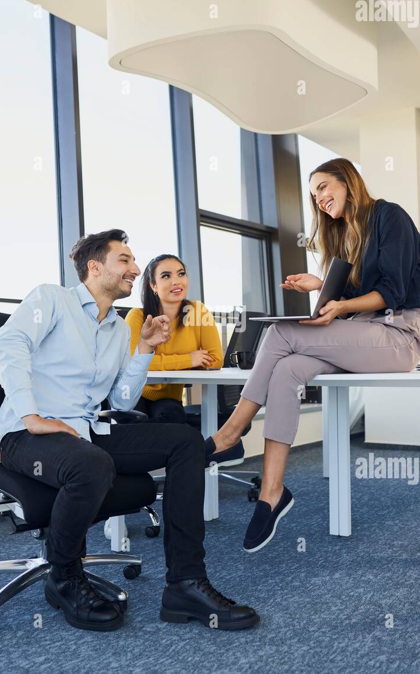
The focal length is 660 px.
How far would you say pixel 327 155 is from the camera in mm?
6711

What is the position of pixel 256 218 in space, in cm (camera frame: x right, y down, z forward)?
(41, -103, 578)

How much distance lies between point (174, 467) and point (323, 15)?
8.23 ft

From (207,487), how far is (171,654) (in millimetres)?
1690

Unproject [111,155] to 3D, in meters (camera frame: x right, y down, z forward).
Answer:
(-0.65, -1.18, 4.31)

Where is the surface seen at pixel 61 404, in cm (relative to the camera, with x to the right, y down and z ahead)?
(-46, 21, 203)

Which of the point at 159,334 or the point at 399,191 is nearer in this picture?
the point at 159,334

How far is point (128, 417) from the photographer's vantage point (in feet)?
8.06

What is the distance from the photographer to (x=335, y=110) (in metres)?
3.71

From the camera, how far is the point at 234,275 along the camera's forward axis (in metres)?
5.45

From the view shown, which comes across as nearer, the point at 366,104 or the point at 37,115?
the point at 37,115

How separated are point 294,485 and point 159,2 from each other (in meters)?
2.83

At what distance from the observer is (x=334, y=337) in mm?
2208

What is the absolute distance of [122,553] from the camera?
8.79 feet

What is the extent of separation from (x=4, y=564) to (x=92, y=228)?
95.1 inches

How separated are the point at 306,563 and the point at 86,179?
2689mm

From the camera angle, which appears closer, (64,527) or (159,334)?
(64,527)

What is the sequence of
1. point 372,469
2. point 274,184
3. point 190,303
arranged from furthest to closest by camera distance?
1. point 274,184
2. point 372,469
3. point 190,303

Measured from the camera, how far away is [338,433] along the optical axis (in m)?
2.92

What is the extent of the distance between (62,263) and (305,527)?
2044mm

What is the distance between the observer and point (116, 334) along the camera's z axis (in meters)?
2.25

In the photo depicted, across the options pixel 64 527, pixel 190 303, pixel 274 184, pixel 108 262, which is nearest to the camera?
pixel 64 527

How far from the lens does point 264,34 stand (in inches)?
113
